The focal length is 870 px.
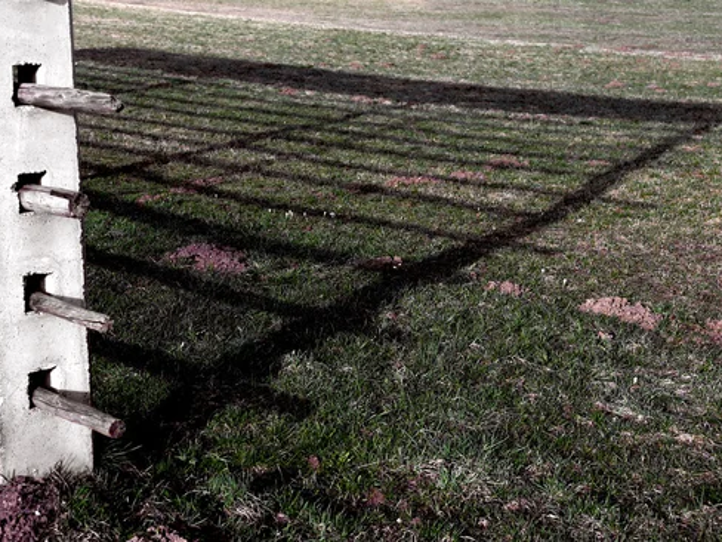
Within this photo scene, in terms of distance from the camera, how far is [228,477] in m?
3.64

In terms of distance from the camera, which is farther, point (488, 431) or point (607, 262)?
point (607, 262)

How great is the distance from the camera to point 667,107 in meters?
16.6

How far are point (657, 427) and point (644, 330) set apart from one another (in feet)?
4.47

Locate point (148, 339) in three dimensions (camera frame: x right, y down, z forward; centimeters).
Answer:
(-123, 40, 505)

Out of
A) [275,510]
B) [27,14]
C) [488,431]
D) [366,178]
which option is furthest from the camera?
[366,178]

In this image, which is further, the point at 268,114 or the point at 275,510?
the point at 268,114

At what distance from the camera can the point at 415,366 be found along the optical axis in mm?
4982

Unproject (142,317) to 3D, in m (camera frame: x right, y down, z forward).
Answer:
(-1.35, 0.29, 5.36)

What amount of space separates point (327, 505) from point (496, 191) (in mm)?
6415

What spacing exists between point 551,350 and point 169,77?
1324cm

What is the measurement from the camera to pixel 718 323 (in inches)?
234

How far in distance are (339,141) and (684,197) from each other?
177 inches

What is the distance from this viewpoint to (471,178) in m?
9.96

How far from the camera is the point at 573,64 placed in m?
23.8

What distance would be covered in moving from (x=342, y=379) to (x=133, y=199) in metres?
4.27

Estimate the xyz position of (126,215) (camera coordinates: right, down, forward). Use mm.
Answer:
(-2059, -487, 7635)

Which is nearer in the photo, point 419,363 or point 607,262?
point 419,363

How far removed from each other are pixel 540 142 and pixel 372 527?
9.68 meters

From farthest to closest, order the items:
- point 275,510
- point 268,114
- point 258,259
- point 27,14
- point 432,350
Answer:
point 268,114 → point 258,259 → point 432,350 → point 275,510 → point 27,14

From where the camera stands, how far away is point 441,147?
11.7 meters

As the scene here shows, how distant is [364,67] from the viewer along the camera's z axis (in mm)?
21312

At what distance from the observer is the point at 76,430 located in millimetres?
3435
